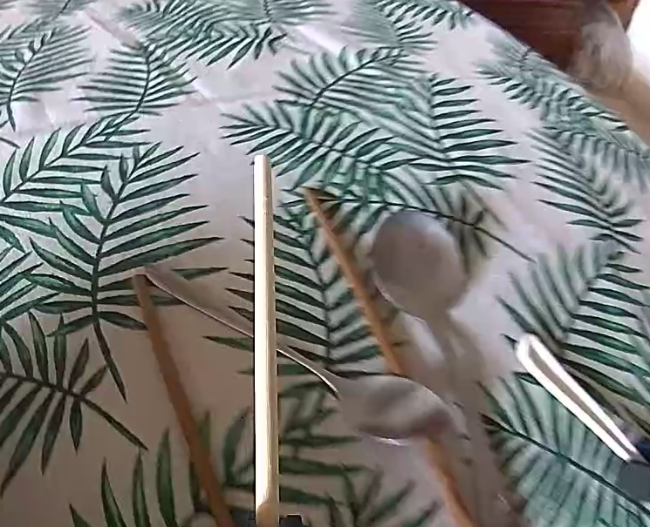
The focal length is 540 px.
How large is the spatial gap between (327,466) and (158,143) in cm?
20.2

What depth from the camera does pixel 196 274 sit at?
235mm

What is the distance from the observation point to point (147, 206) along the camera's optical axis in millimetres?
259

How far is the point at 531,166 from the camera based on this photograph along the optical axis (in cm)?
32.2

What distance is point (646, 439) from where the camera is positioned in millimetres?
211

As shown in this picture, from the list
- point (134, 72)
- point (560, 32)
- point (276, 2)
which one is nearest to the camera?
point (134, 72)

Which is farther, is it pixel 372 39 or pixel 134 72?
pixel 372 39

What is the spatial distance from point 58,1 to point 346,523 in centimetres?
50.7

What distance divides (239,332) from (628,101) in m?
1.84

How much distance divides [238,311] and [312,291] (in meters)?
0.03

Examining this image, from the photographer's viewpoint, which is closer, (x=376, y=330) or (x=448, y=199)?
(x=376, y=330)

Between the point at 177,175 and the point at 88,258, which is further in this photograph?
the point at 177,175

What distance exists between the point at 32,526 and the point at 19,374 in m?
0.07

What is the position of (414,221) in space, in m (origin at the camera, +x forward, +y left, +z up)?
(0.245, -0.041, 0.020)

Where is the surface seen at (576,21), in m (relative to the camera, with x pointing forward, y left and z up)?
(1.084, -0.589, 0.606)

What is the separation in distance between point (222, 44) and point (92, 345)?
0.848 ft

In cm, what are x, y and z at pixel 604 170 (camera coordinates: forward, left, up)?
(33.8, -19.3, 7.5)

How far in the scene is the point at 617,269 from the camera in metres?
0.28

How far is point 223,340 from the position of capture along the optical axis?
215 mm

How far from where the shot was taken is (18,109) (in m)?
0.31

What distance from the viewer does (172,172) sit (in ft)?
0.90

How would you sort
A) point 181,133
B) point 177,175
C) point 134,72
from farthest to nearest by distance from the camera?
point 134,72 > point 181,133 > point 177,175

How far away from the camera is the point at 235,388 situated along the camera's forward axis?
0.663 feet
